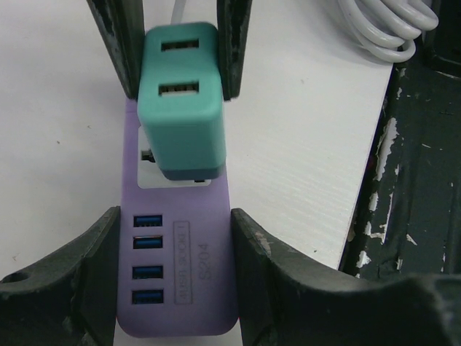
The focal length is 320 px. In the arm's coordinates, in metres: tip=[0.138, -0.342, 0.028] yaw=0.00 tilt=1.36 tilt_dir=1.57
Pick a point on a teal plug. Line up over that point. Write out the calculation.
Teal plug: at (180, 109)
Where the gripper would land: (179, 215)
Offset right in the picture ≈ 0.003 m
Offset up in the picture ≈ 0.006 m
Picture right, in the arm's axes = (cos(yaw), sin(yaw)) = (cos(0.00), sin(0.00)) = (1.000, 0.000)
Picture up, in the arm's axes = (-sin(yaw), cos(yaw)) = (0.000, 1.000)
Move = offset right × picture right + offset up × picture up = 0.003 × (1.000, 0.000) + 0.006 × (0.000, 1.000) = (0.003, 0.006) m
Target = tip + move = (0.138, -0.342) + (0.003, 0.006) = (0.141, -0.336) m
Distance to move = √(0.003² + 0.006²) = 0.007 m
Lined up before moving (within 0.02 m)? 0.007 < 0.02, so yes
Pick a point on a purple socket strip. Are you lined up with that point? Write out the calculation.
Purple socket strip: at (176, 291)
Where the gripper would land: (179, 215)
Offset right in the picture ≈ -0.001 m
Offset up in the picture ≈ -0.035 m
Picture right, in the arm's axes = (cos(yaw), sin(yaw)) = (cos(0.00), sin(0.00)) = (1.000, 0.000)
Picture up, in the arm's axes = (-sin(yaw), cos(yaw)) = (0.000, 1.000)
Move = offset right × picture right + offset up × picture up = -0.001 × (1.000, 0.000) + (-0.035) × (0.000, 1.000) = (-0.001, -0.035) m
Target = tip + move = (0.138, -0.342) + (-0.001, -0.035) = (0.137, -0.377) m
Distance to move = √((-0.001)² + (-0.035)²) = 0.035 m
Lined up (within 0.02 m)? 0.035 ≥ 0.02, so no
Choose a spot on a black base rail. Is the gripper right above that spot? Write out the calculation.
Black base rail: at (431, 182)
Where the gripper would land: (179, 215)
Offset right in the picture ≈ 0.140 m
Offset up in the picture ≈ 0.024 m
Picture right, in the arm's axes = (cos(yaw), sin(yaw)) = (cos(0.00), sin(0.00)) = (1.000, 0.000)
Picture up, in the arm's axes = (-sin(yaw), cos(yaw)) = (0.000, 1.000)
Move = offset right × picture right + offset up × picture up = 0.140 × (1.000, 0.000) + 0.024 × (0.000, 1.000) = (0.140, 0.024) m
Target = tip + move = (0.138, -0.342) + (0.140, 0.024) = (0.278, -0.318) m
Distance to move = √(0.140² + 0.024²) = 0.142 m
Lined up (within 0.02 m)? 0.142 ≥ 0.02, so no
